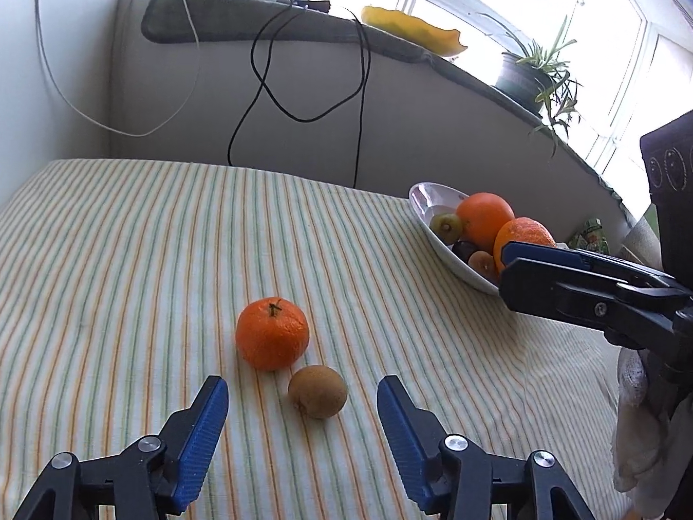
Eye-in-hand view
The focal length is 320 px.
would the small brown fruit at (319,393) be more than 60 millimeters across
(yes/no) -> no
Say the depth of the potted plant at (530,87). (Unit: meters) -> 0.416
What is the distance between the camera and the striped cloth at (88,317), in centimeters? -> 14.7
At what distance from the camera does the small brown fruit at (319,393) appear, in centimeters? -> 13.7
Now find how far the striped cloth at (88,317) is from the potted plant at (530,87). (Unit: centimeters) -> 79.6
